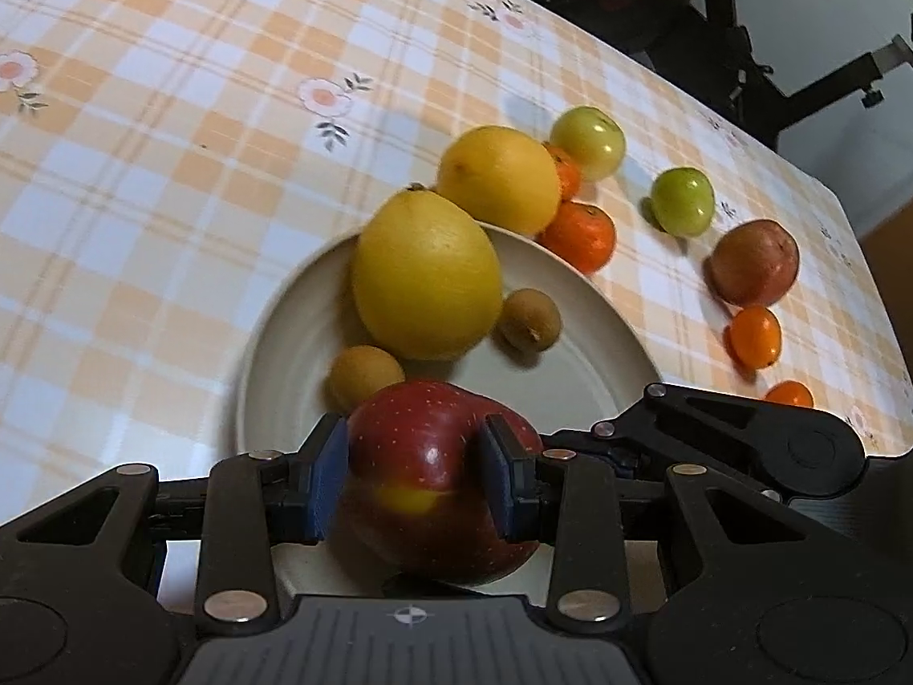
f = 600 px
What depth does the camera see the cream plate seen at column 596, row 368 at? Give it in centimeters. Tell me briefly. Roughly 28 cm from the viewpoint.
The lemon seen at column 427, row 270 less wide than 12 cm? Yes
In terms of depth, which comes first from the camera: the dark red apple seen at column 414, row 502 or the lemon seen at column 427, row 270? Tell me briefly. The dark red apple, by the look of it.
